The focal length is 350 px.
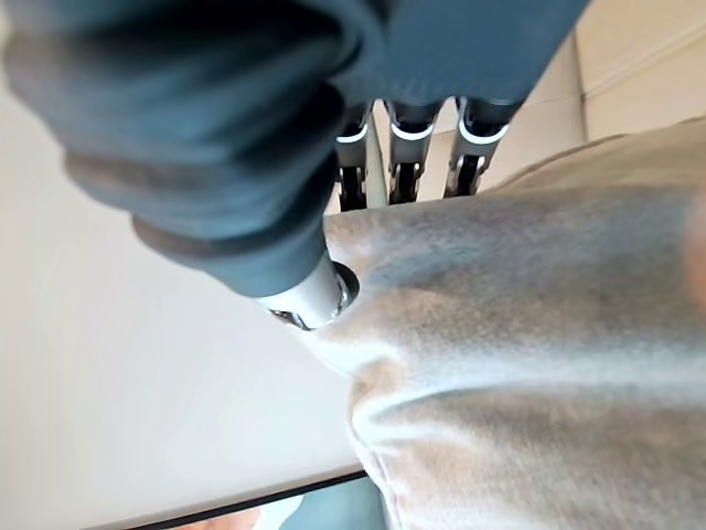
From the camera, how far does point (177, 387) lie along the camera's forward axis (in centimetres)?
77.8

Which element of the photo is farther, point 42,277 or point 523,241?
point 42,277

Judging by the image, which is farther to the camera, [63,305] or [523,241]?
[63,305]

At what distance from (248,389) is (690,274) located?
0.83m

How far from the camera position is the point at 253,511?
0.87m

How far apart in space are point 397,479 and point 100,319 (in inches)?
30.91

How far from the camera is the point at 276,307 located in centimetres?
9.0

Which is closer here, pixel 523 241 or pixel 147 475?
pixel 523 241

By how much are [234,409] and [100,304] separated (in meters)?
0.37

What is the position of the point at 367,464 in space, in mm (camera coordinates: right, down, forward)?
(14, 81, 155)

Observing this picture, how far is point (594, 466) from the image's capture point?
0.12 meters

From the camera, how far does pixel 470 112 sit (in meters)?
0.11

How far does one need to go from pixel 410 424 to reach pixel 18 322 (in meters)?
0.89

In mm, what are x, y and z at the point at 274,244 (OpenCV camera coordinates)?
(-12, -7, 65)

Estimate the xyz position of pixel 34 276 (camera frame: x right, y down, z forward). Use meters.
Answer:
(-0.613, -0.009, 0.705)

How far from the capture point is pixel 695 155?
133 mm

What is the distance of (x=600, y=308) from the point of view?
122 millimetres

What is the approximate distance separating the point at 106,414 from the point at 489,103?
0.91 metres

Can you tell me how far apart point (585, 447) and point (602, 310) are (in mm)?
48

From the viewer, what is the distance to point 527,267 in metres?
0.12

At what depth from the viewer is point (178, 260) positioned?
0.225ft
